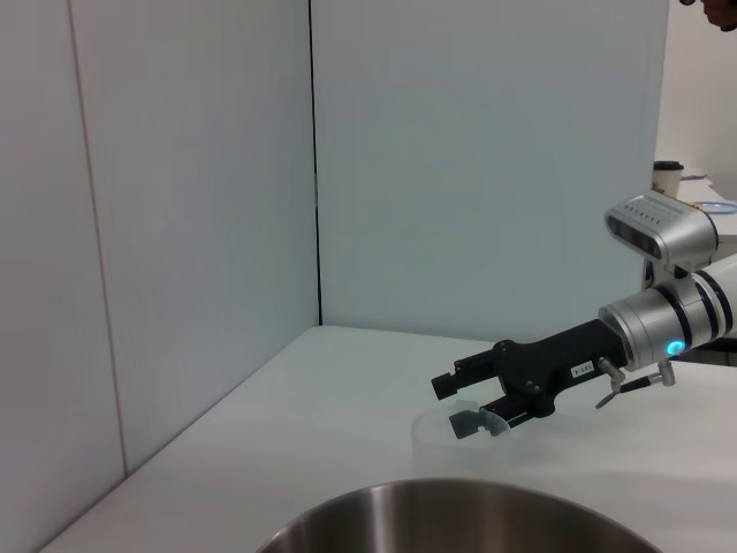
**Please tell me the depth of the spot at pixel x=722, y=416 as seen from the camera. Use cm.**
It's roughly 67.6 centimeters from the lens.

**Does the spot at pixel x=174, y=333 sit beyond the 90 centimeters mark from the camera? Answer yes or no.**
no

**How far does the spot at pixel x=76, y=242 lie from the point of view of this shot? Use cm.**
Approximately 52.6 centimeters.

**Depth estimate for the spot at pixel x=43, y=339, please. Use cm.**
The spot at pixel x=43, y=339 sits about 50.2 centimeters away.

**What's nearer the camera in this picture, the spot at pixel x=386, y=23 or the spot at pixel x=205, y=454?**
The closer one is the spot at pixel x=205, y=454.

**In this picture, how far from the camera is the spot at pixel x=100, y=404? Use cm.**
Roughly 56.5 centimeters.

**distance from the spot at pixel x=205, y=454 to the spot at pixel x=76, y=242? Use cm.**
I get 22.5 centimeters.

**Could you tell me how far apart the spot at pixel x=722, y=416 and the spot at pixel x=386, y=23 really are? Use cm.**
Just about 55.7 centimeters.

